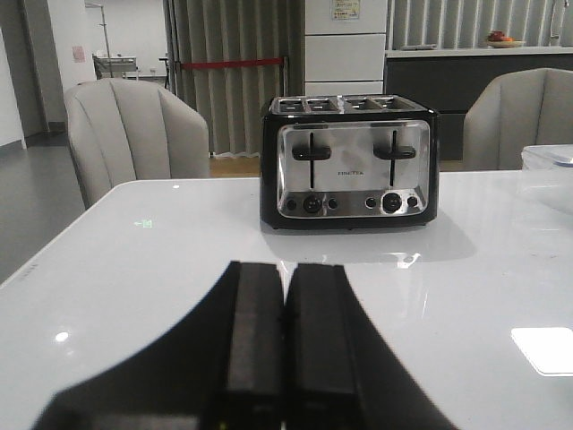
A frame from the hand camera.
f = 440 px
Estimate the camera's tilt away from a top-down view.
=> around 69 deg
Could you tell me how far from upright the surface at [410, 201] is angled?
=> around 10 deg
